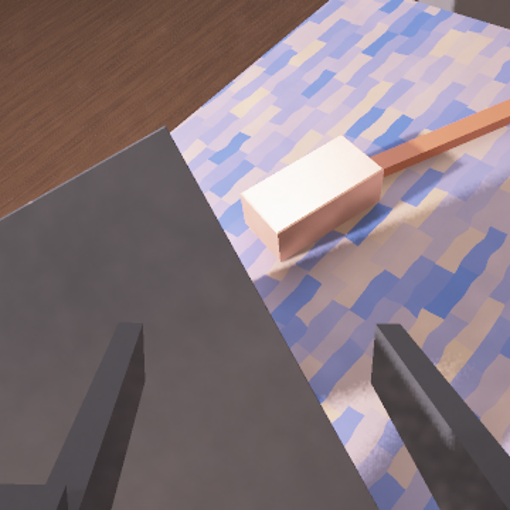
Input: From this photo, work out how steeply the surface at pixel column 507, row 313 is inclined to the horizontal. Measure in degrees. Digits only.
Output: 0
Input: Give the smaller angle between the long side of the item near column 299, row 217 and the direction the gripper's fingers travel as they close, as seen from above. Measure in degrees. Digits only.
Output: 32
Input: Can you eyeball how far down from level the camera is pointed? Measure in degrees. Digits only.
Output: 55
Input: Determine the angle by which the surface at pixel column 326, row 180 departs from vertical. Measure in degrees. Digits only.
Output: 90
